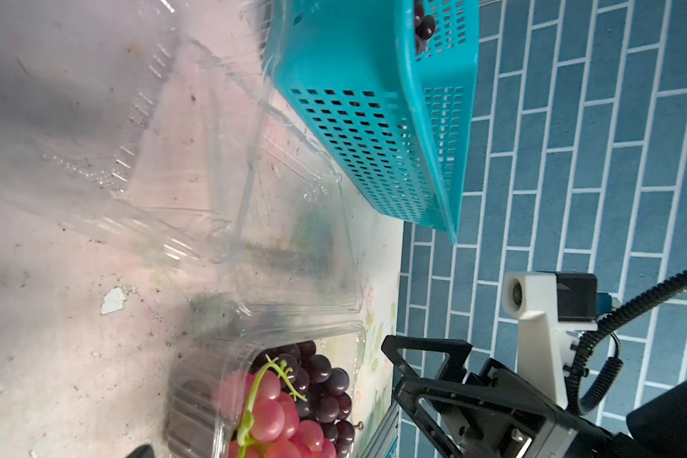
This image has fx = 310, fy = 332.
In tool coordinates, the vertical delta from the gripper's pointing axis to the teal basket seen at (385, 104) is 87 millimetres up.
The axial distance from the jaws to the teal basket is 146 millimetres.
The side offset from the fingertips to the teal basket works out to 45 millimetres right.
